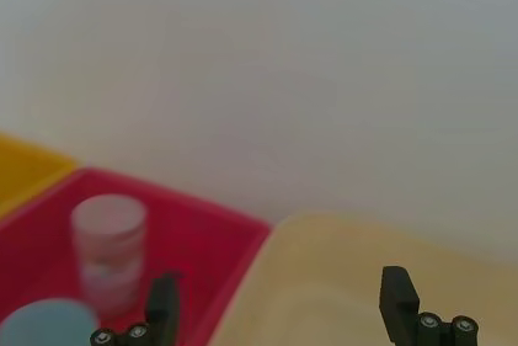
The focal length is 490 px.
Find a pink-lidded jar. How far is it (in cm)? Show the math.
Pixel: (108, 222)
Edge pixels: (108, 195), (108, 317)
Apparent span = 317 - 195 = 122 px
Actual span ≈ 9.2 cm
Depth = focal length · actual span / apparent span = 490 · 9.2 / 122 = 37.0 cm
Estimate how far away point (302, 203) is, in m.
0.482
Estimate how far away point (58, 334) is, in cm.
24.8
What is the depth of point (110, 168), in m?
0.545
